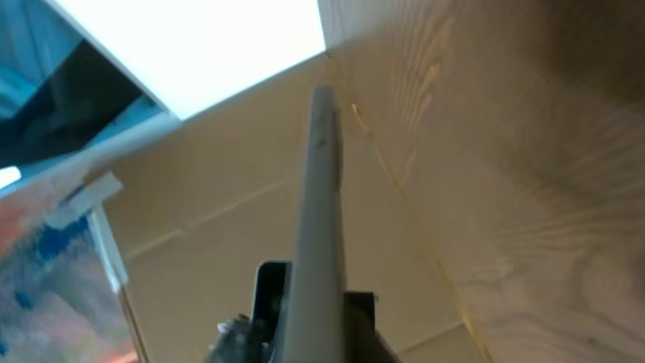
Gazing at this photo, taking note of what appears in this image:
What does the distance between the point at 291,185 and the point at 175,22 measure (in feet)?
1.21

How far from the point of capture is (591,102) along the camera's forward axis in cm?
24.2

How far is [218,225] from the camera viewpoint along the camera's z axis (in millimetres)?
918

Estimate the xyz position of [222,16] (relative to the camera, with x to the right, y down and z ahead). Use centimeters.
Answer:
(-16.6, -27.3, 75.4)

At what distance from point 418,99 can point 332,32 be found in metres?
0.37

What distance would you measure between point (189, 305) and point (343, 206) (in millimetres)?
360

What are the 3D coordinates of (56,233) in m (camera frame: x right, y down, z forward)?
(-0.585, 0.114, 0.966)

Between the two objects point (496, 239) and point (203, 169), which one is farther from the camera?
point (203, 169)

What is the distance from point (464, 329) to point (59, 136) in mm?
912

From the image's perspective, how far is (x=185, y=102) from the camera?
938 millimetres

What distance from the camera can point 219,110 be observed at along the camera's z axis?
3.192ft

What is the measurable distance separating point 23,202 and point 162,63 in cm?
50.7

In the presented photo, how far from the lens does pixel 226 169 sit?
0.94 m

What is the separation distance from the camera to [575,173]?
11.21 inches

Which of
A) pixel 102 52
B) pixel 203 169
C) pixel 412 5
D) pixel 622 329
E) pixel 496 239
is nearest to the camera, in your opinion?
pixel 622 329

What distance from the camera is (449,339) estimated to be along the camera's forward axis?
82.8 cm

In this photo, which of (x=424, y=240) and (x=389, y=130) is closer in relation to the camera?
(x=389, y=130)

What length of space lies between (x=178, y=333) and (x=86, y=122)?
0.50 metres

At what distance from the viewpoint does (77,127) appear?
0.98m

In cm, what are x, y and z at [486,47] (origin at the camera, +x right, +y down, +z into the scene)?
(10.8, -8.9, 31.8)

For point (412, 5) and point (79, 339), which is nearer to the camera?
point (412, 5)

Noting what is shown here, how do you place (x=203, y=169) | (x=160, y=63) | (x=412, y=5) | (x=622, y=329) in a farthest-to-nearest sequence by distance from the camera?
1. (x=203, y=169)
2. (x=160, y=63)
3. (x=412, y=5)
4. (x=622, y=329)

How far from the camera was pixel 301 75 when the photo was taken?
975mm
